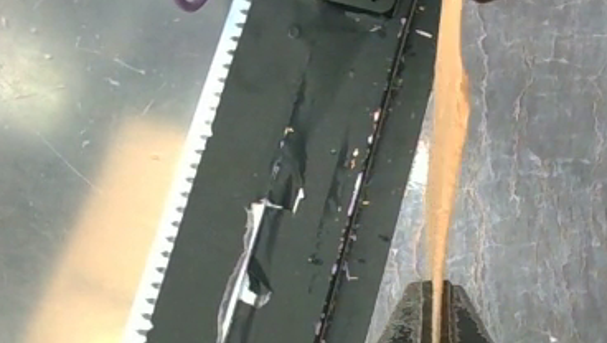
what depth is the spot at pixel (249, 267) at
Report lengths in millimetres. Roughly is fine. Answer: 503
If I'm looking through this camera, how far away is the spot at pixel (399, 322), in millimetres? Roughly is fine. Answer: 116
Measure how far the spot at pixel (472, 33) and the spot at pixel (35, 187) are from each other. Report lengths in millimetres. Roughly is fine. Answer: 331
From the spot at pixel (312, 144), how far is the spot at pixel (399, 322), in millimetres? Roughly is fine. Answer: 405
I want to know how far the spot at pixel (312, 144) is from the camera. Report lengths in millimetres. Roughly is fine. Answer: 519
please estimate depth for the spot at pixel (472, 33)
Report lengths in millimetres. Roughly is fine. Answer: 522
